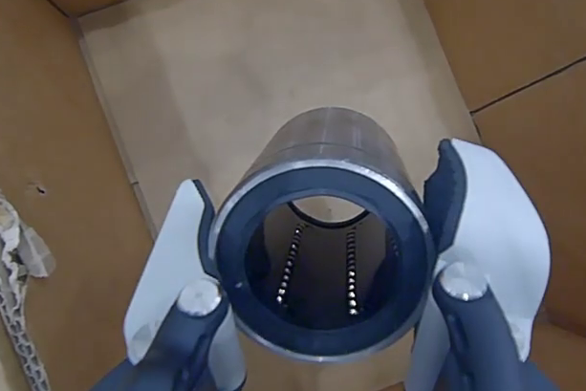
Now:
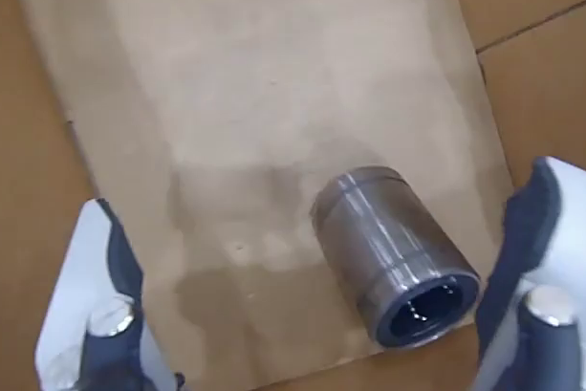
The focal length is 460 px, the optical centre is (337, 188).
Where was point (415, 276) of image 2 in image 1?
moved
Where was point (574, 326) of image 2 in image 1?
moved
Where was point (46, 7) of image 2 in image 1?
[113, 88]
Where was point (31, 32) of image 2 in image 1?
[100, 109]
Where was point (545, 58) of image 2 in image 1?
[530, 113]
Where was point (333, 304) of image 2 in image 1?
hidden
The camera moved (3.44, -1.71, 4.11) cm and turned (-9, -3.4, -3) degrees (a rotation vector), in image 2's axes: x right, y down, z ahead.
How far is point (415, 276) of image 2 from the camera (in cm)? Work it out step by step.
Match in image 1: it moved, so can't triangulate
Depth by eye ≈ 17.7 cm
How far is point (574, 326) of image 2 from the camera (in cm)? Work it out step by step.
Match in image 1: it moved, so can't triangulate
Depth by eye ≈ 7.7 cm
